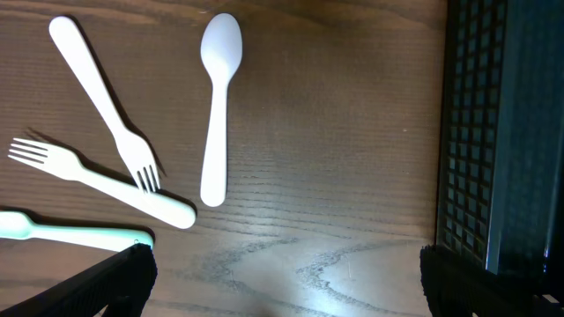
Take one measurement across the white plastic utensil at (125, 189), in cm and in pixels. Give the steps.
Actual size ~ 16.9 cm
Opposite edges: (15, 143), (194, 218)
Apparent size = sqrt((194 - 15)**2 + (218 - 143)**2) = 194 px
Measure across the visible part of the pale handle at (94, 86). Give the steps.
Actual size ~ 10.1 cm
Opposite edges: (56, 18), (119, 130)
Apparent size = sqrt((119 - 56)**2 + (130 - 18)**2) = 129 px
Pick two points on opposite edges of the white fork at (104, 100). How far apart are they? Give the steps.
Actual size ~ 15.9 cm
Opposite edges: (57, 17), (156, 189)
Apparent size = sqrt((156 - 57)**2 + (189 - 17)**2) = 198 px
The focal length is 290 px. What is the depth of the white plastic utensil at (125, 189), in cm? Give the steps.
Depth = focal length * actual size / apparent size = 290 * 16.9 / 194 = 25.3 cm
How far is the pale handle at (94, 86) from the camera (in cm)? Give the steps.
Depth = focal length * actual size / apparent size = 290 * 10.1 / 129 = 22.7 cm
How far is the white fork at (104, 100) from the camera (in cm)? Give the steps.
Depth = focal length * actual size / apparent size = 290 * 15.9 / 198 = 23.3 cm
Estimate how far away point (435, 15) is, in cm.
23.1
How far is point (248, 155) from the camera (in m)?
0.25
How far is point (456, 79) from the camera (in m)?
0.22
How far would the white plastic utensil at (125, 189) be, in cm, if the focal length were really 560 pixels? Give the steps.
Depth = focal length * actual size / apparent size = 560 * 16.9 / 194 = 48.8 cm
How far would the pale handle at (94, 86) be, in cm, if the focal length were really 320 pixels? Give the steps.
Depth = focal length * actual size / apparent size = 320 * 10.1 / 129 = 25.1 cm
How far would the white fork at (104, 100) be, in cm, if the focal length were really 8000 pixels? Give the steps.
Depth = focal length * actual size / apparent size = 8000 * 15.9 / 198 = 642.4 cm
